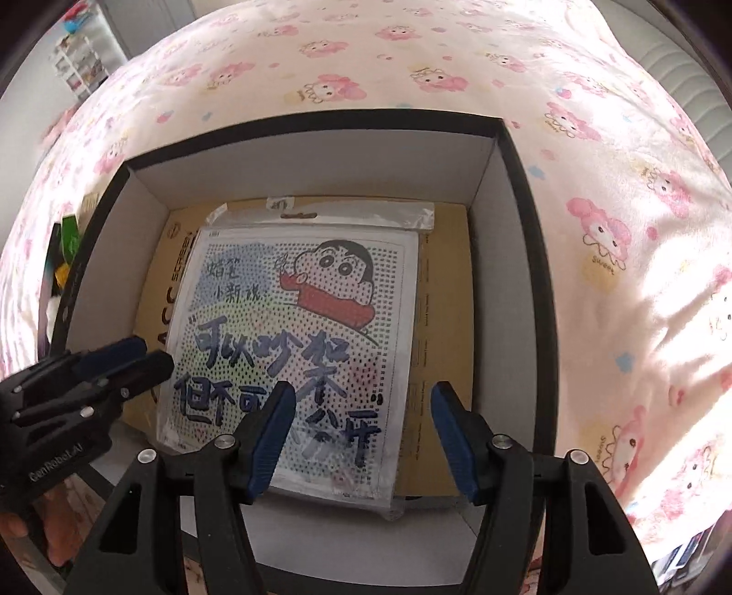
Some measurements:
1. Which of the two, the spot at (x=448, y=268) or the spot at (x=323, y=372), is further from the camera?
the spot at (x=448, y=268)
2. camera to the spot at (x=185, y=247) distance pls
approx. 20.2 centimetres
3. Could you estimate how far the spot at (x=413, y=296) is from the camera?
approx. 16.4 centimetres
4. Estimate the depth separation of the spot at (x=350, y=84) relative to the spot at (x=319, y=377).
approx. 12.2 centimetres
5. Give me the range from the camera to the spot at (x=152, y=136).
approx. 27.1 centimetres
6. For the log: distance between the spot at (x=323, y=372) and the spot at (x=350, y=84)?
approx. 34.5 centimetres
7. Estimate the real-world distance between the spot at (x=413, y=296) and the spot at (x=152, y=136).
approx. 44.5 centimetres
